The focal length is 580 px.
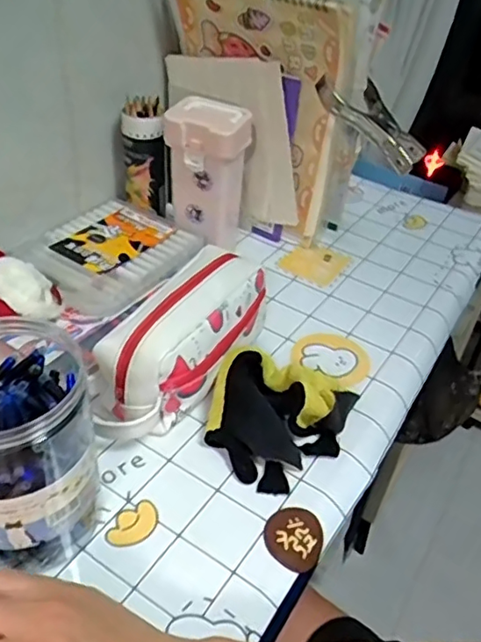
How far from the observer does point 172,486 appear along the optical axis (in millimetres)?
462

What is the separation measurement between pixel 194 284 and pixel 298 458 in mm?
176

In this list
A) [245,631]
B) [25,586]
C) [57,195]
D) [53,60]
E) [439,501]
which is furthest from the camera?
[439,501]

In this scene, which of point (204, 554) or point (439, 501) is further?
point (439, 501)

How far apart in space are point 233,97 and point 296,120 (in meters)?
0.079

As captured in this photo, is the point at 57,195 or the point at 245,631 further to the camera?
the point at 57,195

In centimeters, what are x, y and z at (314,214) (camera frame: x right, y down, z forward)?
(9.5, -13.6, 74.6)

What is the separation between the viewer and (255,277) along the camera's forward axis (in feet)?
1.821

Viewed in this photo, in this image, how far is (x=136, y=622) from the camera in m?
0.350

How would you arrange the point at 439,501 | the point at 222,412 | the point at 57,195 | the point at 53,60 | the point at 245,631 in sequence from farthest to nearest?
the point at 439,501, the point at 57,195, the point at 53,60, the point at 222,412, the point at 245,631

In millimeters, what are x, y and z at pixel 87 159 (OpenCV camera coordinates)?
(-173, -182, 657)

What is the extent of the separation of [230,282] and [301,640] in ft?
1.298

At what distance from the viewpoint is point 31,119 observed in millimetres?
581

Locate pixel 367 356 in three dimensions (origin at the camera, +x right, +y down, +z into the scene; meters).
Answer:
(0.132, 0.037, 0.603)

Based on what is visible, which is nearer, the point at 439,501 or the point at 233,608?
the point at 233,608

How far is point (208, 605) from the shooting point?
39.2 cm

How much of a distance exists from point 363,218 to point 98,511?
56.9 centimetres

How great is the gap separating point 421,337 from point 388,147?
0.216m

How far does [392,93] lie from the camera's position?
1.474 meters

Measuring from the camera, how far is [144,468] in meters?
0.475

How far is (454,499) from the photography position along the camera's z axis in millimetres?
1648

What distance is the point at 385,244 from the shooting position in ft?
2.577

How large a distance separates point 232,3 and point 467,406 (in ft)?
1.943
